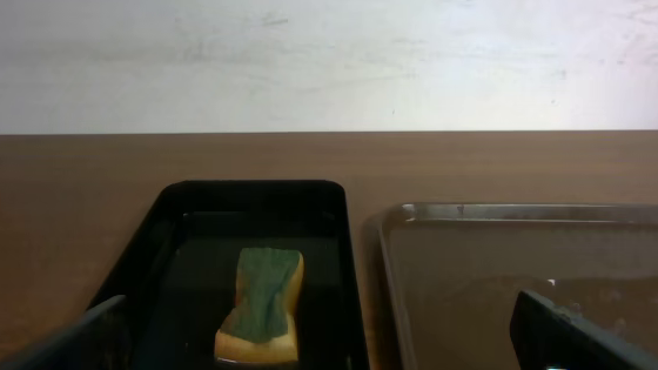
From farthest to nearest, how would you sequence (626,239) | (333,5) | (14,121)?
(14,121) > (333,5) > (626,239)

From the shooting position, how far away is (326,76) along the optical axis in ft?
1.905

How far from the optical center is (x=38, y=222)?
40.4 cm

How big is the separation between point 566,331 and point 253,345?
0.216 metres

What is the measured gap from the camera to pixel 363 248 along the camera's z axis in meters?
0.377

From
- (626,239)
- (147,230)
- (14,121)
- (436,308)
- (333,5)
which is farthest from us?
(14,121)

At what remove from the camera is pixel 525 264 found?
1.172ft

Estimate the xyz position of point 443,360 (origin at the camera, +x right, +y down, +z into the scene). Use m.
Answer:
(0.081, 0.125, 0.272)

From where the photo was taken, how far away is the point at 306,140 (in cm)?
59.7

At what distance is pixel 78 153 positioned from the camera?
1.791ft

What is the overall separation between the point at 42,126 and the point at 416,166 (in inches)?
22.91

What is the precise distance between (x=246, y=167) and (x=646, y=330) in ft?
1.456

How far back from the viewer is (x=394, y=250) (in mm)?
371

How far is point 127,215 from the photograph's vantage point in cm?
41.8

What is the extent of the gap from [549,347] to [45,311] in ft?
1.176

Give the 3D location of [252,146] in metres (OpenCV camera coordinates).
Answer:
(-0.117, -0.059, 0.577)

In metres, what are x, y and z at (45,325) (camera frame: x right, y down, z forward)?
(-0.219, 0.109, 0.292)

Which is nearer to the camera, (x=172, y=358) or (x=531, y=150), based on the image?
(x=172, y=358)

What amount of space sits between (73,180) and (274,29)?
1.096 ft

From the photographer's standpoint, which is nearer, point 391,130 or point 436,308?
point 436,308

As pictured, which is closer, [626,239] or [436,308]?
[436,308]

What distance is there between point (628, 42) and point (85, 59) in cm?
81.8

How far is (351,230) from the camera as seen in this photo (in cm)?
40.2
